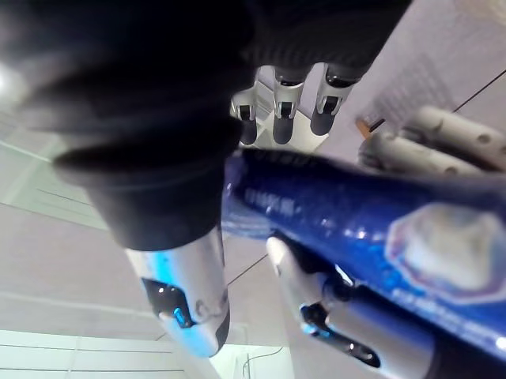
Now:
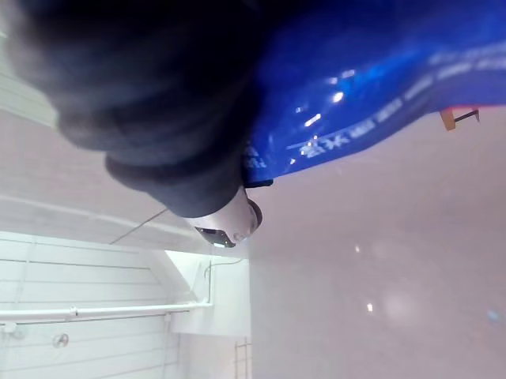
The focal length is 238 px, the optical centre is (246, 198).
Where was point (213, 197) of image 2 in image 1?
on the gripper
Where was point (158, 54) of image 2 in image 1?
on the gripper
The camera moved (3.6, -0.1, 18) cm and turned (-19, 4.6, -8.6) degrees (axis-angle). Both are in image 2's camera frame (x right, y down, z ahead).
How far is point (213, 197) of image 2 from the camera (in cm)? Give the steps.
In image 1: it moves with the camera, so can't triangulate
Depth by eye ≈ 10.5 cm
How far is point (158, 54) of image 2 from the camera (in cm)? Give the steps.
In image 1: it moves with the camera, so can't triangulate
Depth by eye ≈ 5.9 cm
